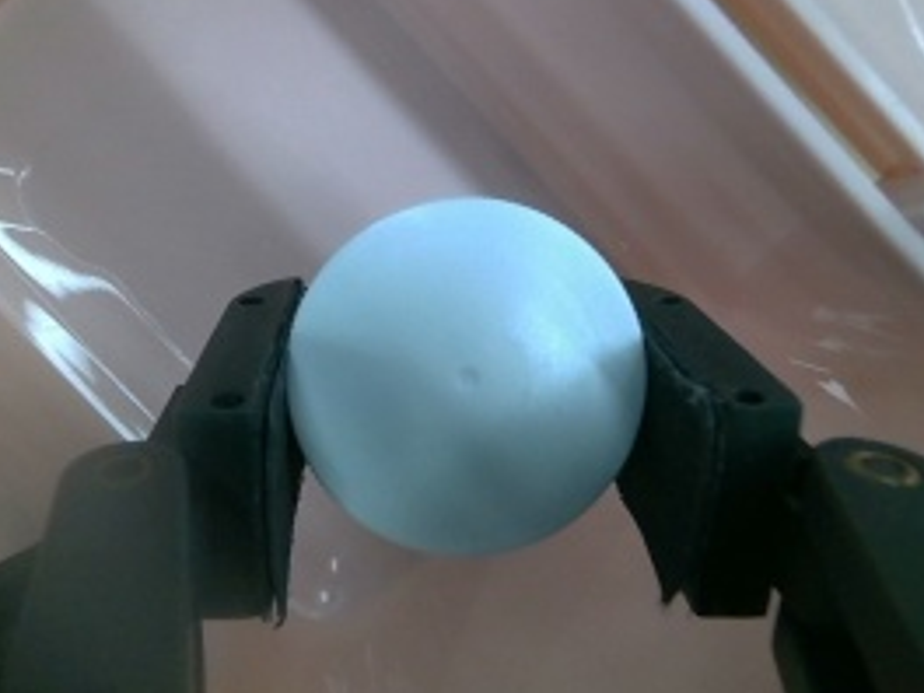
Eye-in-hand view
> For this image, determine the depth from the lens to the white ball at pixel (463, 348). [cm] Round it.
8 cm
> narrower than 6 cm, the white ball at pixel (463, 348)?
yes
